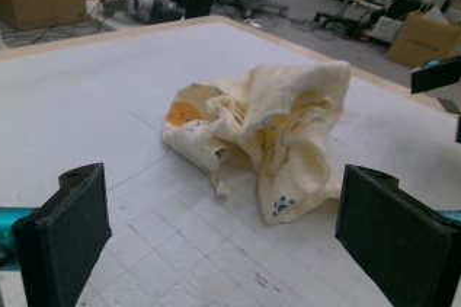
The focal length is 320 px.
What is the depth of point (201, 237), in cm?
19.6
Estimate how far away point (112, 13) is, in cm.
236.8
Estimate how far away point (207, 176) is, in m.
0.240
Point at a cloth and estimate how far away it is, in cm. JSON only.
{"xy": [268, 111], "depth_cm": 21.3}
